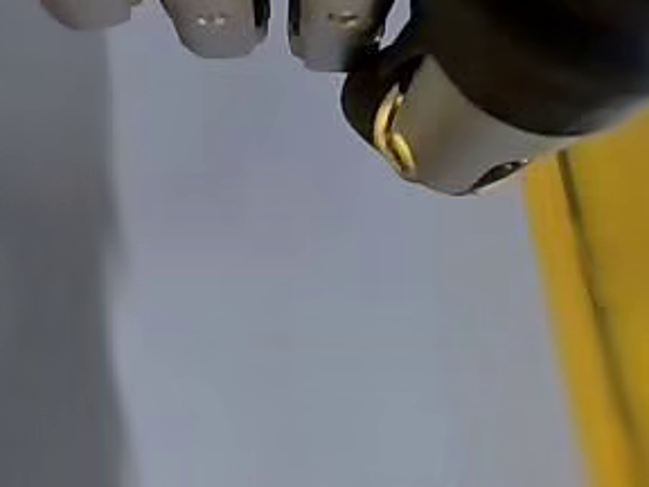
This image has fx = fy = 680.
Q1. I'm trying to figure out if the point at (492,163) or the point at (483,12) is closer to the camera. Which?
A1. the point at (483,12)

Q2. I'm trying to figure out if the point at (249,46) or the point at (638,5) is closer to the camera. Which?
A2. the point at (638,5)

Q3. I'm trying to figure out if the point at (494,28) or the point at (433,152) is closer to the camera. Which?
A3. the point at (494,28)

Q4. Along the viewing direction, how far away is the point at (494,16)? [inches]
A4. About 2.6 inches.

Q5. how far apart the point at (249,46) and the point at (492,163)
[inches]
A5. The distance is about 1.7 inches.

